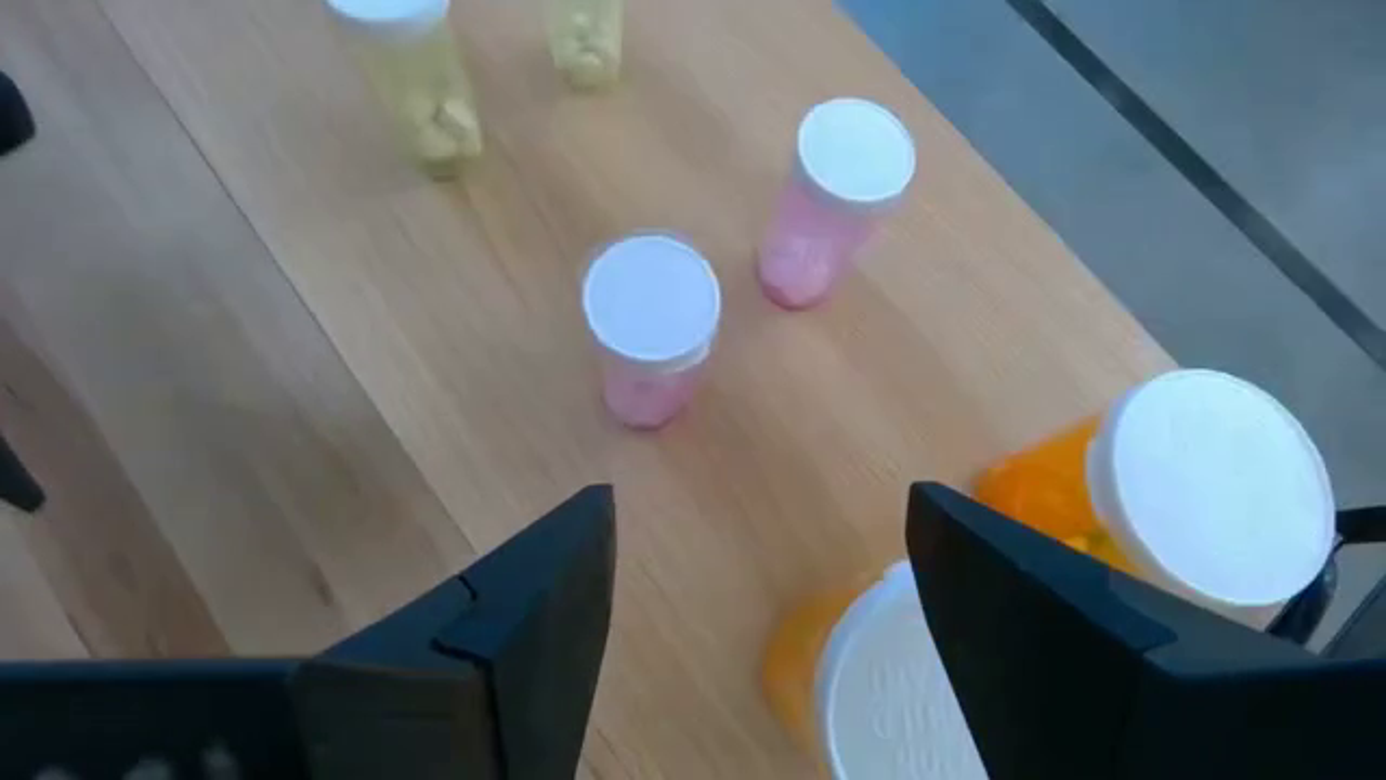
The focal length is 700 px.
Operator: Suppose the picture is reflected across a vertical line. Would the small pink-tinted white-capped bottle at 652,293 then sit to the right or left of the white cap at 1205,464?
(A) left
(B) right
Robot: (B) right
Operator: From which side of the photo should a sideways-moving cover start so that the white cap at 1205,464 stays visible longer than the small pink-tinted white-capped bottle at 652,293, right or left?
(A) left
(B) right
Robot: (A) left
